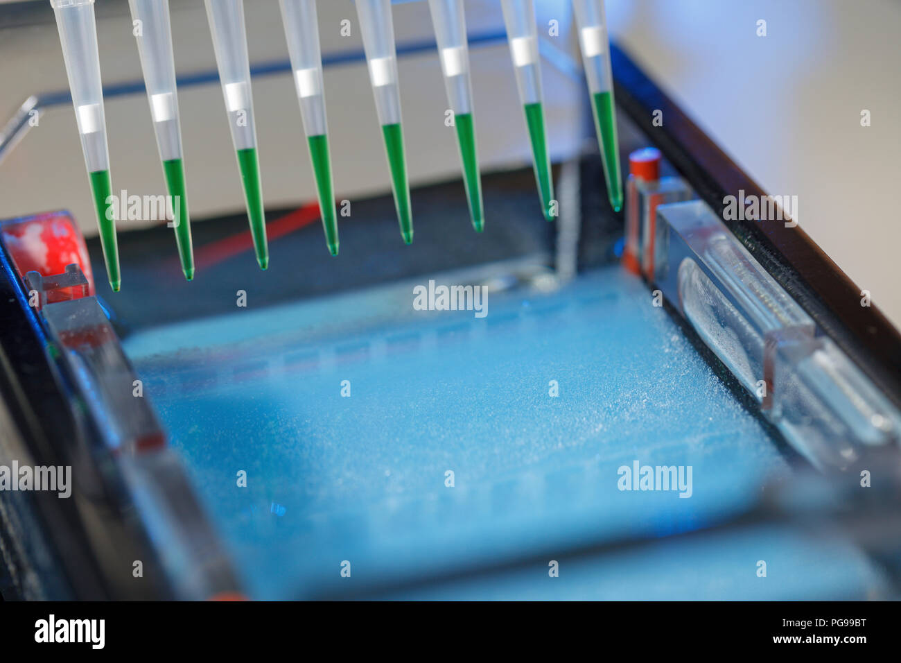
I want to know how far the red electrode terminal at (633, 222) is from the camera.
(a) 0.12 m
(b) 0.41 m
(c) 0.22 m
(d) 0.07 m
Answer: c
how long the red electrode terminal at (633, 222) is? Round it.
Answer: 0.02 m
Guess how far the multichannel pipette tip at (254, 203) is from the lens.
(a) 0.20 m
(b) 0.14 m
(c) 0.29 m
(d) 0.41 m
Answer: a
